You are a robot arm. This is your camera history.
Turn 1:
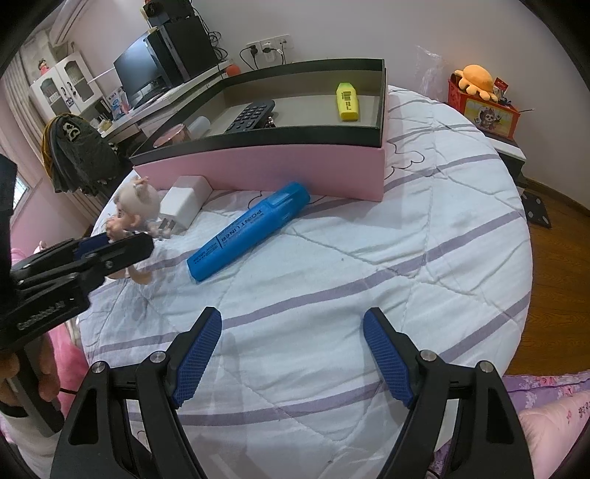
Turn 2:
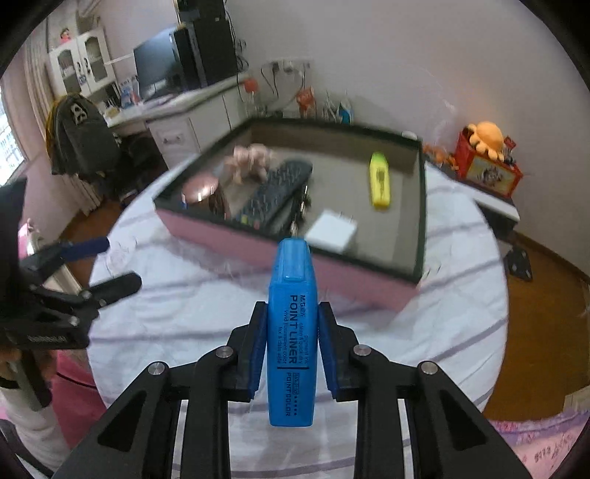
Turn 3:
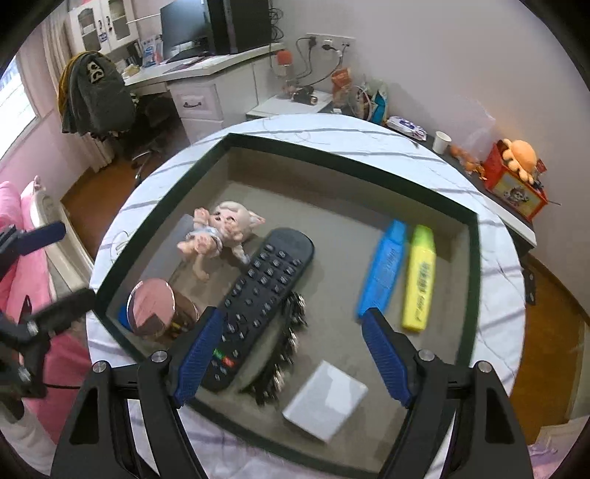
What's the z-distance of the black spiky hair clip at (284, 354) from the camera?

~15.4 cm

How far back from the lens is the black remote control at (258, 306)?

~17.0 cm

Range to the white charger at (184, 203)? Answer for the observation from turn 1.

~18.6 cm

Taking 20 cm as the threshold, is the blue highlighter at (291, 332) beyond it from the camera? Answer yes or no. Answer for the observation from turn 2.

no

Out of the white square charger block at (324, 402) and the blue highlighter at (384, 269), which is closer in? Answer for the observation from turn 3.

the white square charger block

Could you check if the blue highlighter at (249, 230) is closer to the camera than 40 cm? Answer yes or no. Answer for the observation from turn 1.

yes

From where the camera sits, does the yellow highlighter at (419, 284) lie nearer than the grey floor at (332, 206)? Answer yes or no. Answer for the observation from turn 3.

yes

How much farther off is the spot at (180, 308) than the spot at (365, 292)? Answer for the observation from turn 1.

~2.5 cm

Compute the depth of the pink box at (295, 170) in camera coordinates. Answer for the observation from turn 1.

~15.8 cm

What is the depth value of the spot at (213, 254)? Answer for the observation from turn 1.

~15.2 cm

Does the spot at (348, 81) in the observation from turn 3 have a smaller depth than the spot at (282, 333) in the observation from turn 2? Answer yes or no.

no

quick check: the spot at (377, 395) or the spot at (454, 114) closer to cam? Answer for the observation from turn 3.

the spot at (377, 395)

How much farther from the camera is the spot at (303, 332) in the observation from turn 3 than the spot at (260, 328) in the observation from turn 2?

8.0 cm

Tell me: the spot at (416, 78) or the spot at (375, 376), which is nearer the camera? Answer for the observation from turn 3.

the spot at (375, 376)

